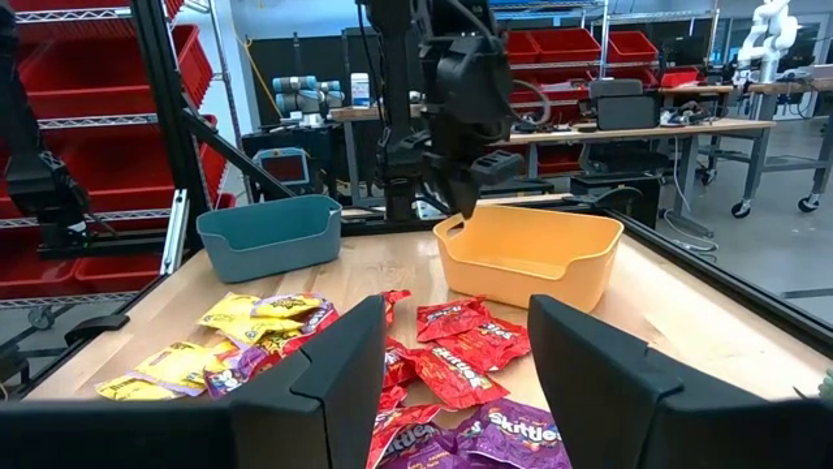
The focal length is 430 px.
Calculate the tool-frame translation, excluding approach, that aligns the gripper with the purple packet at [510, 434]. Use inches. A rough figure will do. Right 2 inches / down 7 inches.
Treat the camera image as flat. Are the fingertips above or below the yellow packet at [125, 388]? Above.
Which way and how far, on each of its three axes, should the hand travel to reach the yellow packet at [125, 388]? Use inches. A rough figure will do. Left 10 inches / down 7 inches / forward 8 inches.
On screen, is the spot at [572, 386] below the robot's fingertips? Yes.
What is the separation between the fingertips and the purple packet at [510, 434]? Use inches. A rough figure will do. About 9 inches.
